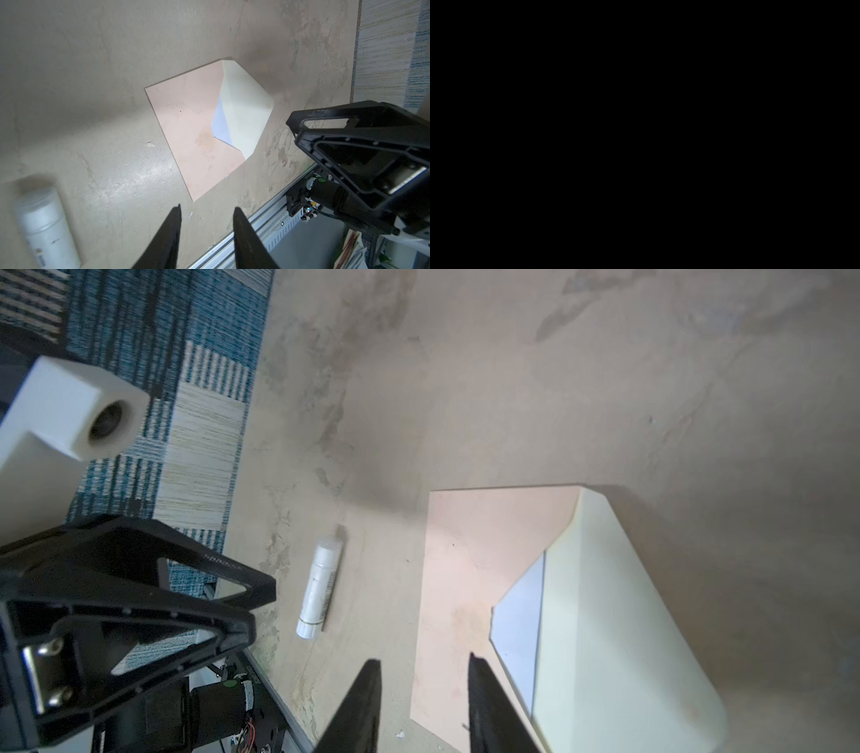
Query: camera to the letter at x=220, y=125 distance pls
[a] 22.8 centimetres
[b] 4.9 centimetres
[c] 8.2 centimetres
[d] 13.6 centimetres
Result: a
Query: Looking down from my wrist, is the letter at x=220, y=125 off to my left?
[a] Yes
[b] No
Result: b
